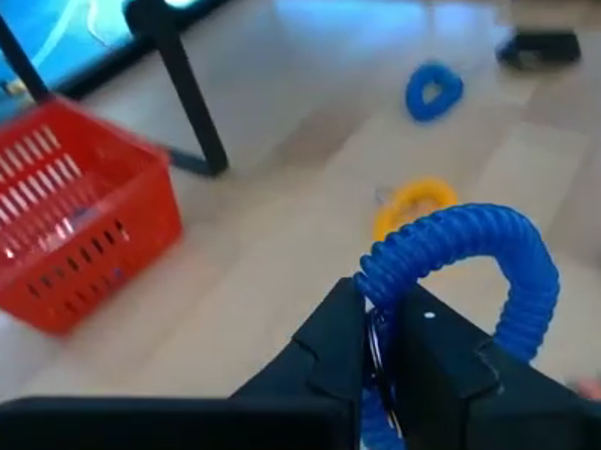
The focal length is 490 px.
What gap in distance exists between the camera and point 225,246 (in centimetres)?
28.7

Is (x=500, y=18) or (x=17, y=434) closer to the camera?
(x=17, y=434)

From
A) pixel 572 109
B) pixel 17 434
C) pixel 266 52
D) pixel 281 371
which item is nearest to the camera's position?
pixel 17 434

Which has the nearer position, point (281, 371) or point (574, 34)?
point (281, 371)

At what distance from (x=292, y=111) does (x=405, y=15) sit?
0.544 ft

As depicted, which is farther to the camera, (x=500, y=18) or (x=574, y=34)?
(x=500, y=18)

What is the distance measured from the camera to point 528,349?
108mm

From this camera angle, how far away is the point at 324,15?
1.611ft

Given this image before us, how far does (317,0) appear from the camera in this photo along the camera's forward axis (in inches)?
20.63

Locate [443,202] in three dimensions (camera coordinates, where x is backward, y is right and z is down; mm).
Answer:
(-265, 79, -12)

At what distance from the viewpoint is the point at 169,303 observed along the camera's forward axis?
266mm

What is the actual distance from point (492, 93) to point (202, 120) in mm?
197

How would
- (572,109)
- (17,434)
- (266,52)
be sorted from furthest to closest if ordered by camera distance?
1. (266,52)
2. (572,109)
3. (17,434)

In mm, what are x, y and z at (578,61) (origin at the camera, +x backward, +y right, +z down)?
(-334, 198, -116)

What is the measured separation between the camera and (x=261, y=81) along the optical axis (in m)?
0.423

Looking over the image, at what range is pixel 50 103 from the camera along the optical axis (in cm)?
34.6

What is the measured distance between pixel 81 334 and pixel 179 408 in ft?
0.844

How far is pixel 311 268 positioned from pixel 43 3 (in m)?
4.315

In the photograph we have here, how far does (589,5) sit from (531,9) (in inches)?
1.74

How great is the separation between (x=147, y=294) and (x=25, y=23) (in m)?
3.965

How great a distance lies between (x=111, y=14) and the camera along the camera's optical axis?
10.518ft

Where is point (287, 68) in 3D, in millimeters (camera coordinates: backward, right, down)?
(-428, -11, -137)

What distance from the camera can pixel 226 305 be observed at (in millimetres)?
256
